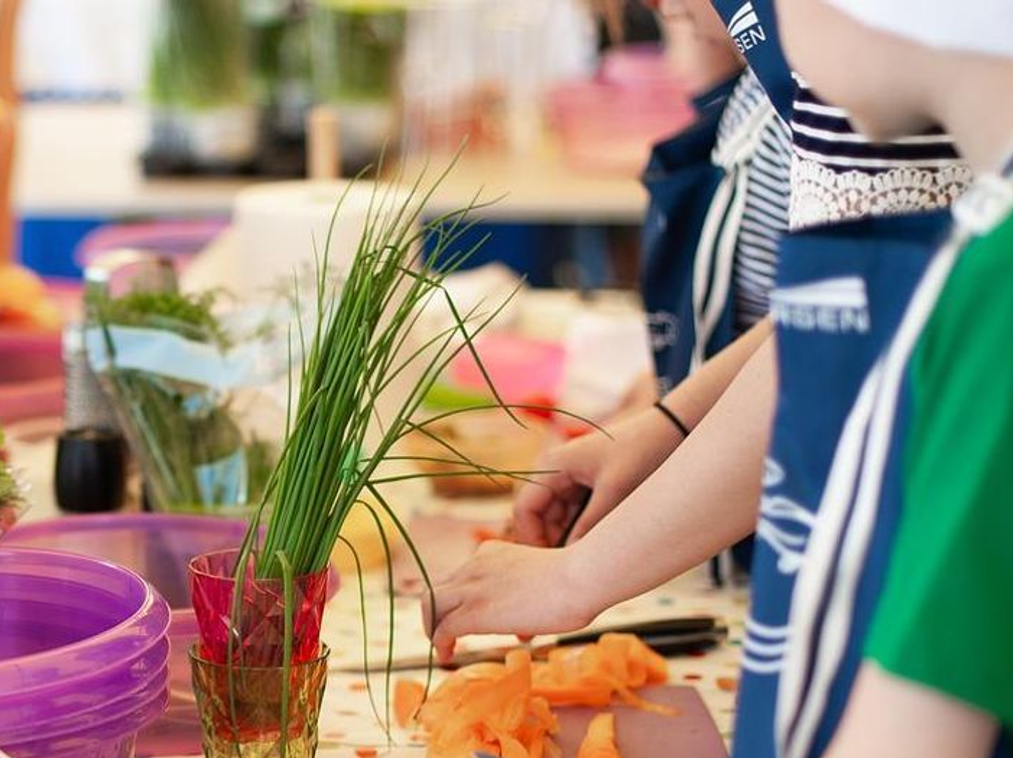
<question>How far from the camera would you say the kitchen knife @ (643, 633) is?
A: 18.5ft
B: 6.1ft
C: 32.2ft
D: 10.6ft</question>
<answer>B</answer>
